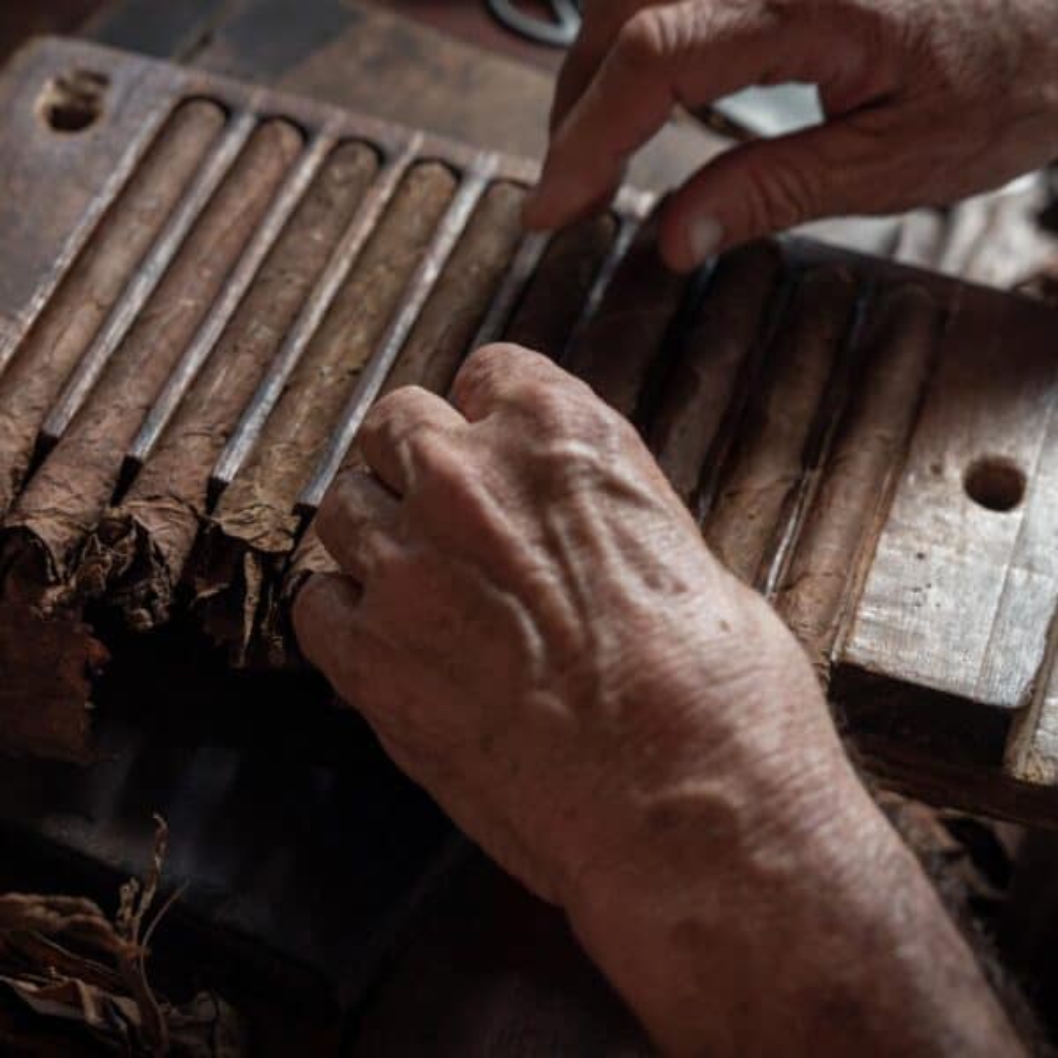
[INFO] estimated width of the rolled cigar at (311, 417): 1.5 cm
